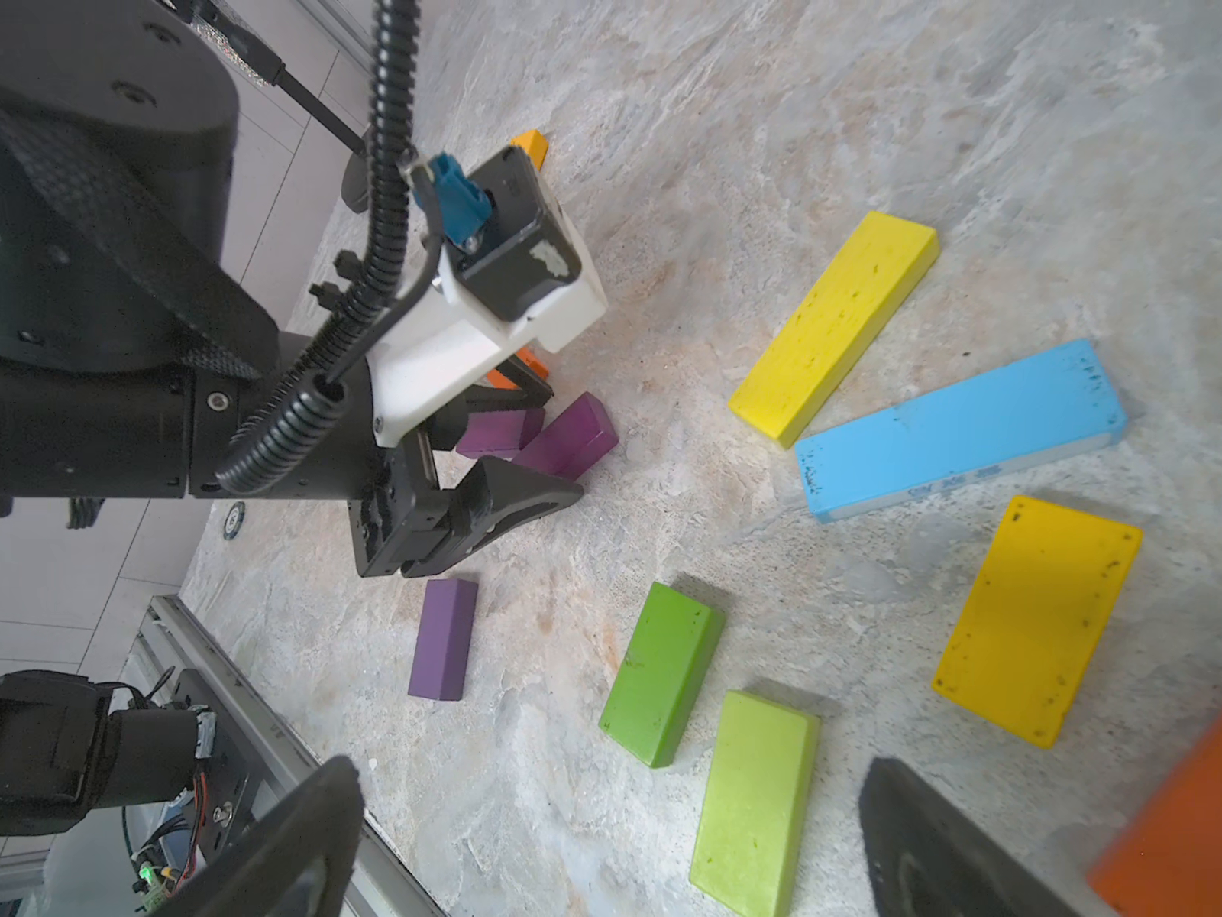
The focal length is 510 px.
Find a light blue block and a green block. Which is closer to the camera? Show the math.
Light blue block: pixel (1038, 412), depth ≈ 15.4 cm
Green block: pixel (676, 635), depth ≈ 20.2 cm
Compare the depths: 15.4 < 20.2
Closer to the camera: light blue block
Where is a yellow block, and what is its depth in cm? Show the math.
Position in the image: (870, 278)
Edge pixels: (804, 298), (867, 346)
Apparent size = √((867 - 804)² + (346 - 298)²) = 79 px
Physical size ≈ 3.0 cm
Depth = focal length · physical size / apparent size = 510 · 3.0 / 79 = 19.4 cm
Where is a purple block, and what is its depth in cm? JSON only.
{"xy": [442, 647], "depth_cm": 28.0}
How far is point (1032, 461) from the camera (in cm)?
15.8
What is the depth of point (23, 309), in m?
0.118
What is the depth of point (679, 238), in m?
0.280
